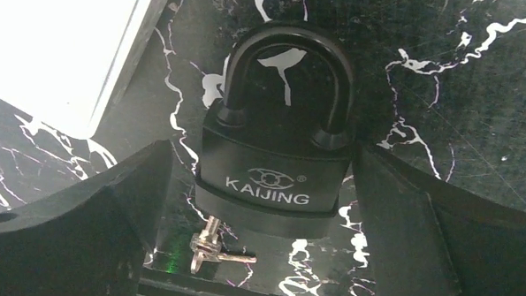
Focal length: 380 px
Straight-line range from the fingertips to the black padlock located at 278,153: 2.5 centimetres.
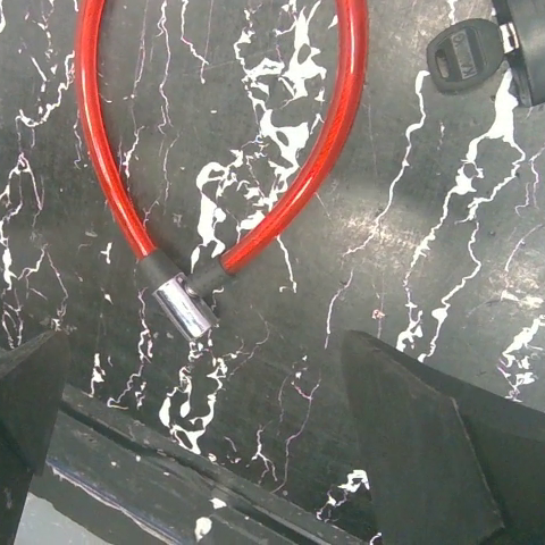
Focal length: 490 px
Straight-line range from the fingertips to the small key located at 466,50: 17.0 centimetres.
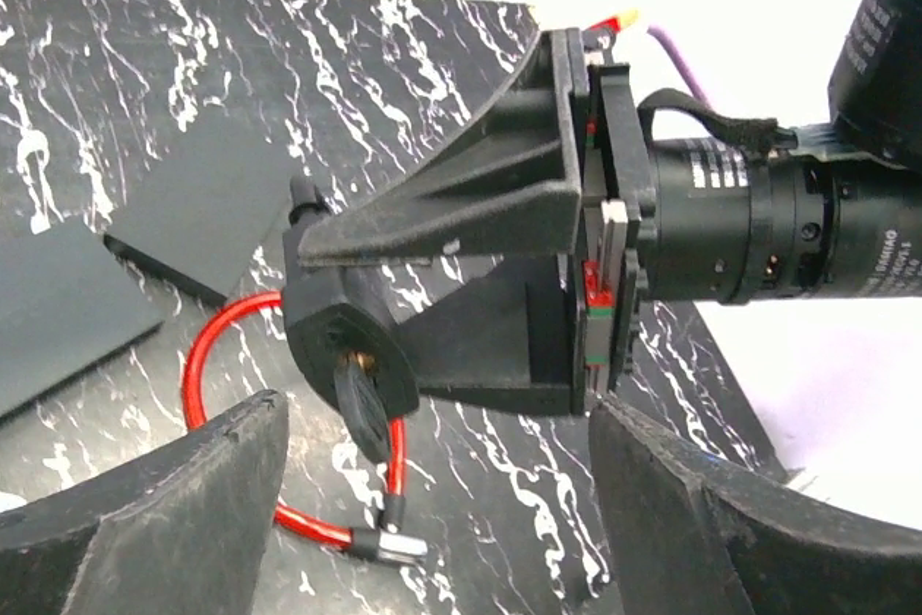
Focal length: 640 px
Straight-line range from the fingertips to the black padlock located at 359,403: 4.4 centimetres.
